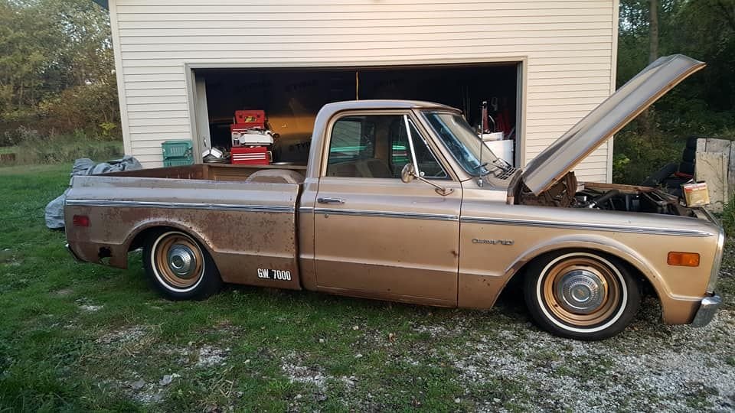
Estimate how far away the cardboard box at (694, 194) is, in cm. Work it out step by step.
Edge pixels: (683, 194), (709, 194)
True span ≈ 19.5 cm
Apparent span = 709 − 683 = 26 px
Focal length ≈ 480 px
Depth = focal length × true span ÷ apparent span = 480 × 19.5 ÷ 26 = 360.0 cm
